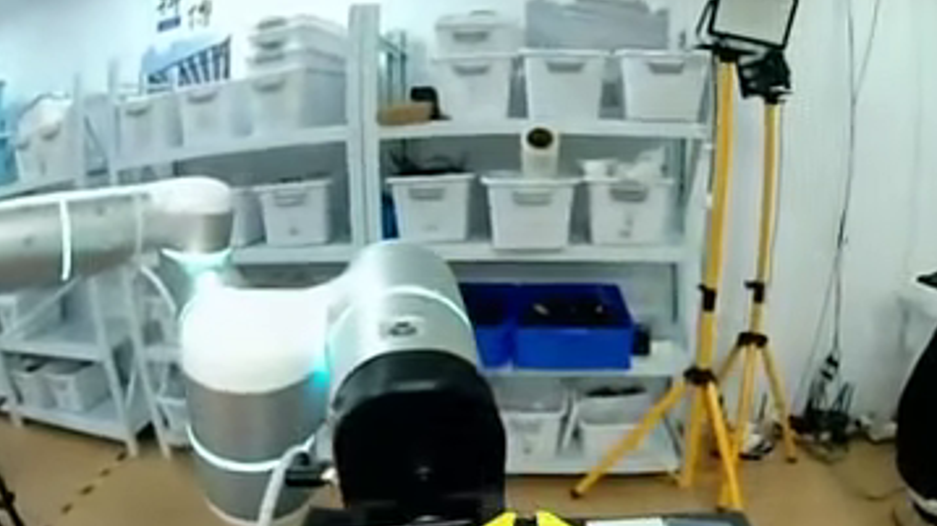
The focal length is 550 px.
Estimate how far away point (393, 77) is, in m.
2.042
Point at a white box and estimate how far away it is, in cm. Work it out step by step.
Position in the image: (433, 202)
Edges: (396, 208), (469, 208)
Size in pixels = 469 - 396 = 73 px
True size ≈ 25.2 cm
Depth = focal length · true size / size in pixels = 550 · 25.2 / 73 = 189.9 cm
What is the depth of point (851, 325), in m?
2.389
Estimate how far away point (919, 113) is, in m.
2.065
